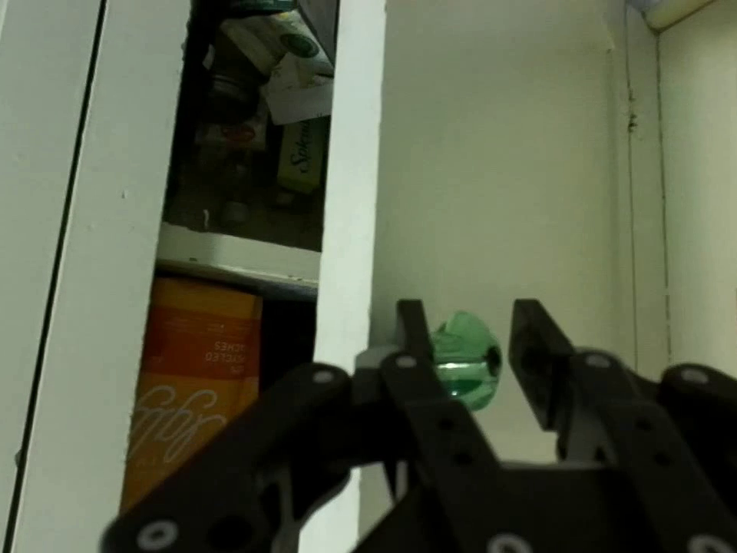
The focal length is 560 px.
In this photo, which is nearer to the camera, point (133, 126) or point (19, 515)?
point (19, 515)

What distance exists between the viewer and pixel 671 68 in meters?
0.550

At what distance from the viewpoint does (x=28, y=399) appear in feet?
0.862

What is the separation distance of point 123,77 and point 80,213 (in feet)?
0.289

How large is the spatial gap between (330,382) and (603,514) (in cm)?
5.5

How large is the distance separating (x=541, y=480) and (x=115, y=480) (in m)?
0.252

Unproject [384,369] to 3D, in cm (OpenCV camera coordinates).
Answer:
(0.3, 2.0, 12.4)

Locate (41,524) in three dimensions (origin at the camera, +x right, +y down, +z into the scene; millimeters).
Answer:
(-151, 115, 259)

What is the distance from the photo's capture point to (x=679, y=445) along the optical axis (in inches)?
3.62

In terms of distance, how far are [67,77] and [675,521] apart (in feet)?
1.106

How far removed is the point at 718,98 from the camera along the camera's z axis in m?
0.505

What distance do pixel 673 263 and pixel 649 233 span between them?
0.114 ft

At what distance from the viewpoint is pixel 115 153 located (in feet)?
1.017

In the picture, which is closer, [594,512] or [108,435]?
[594,512]

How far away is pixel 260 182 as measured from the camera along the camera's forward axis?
2.116 ft

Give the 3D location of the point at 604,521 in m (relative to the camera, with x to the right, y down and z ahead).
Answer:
(0.035, 0.037, 0.084)

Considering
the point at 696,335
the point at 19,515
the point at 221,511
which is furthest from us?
the point at 696,335

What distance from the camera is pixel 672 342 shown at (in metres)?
0.483

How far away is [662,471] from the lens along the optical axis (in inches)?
3.36

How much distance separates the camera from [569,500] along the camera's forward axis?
88mm

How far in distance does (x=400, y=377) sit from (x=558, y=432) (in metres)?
0.045

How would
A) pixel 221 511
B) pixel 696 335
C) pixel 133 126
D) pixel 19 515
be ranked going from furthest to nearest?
pixel 696 335 > pixel 133 126 > pixel 19 515 > pixel 221 511
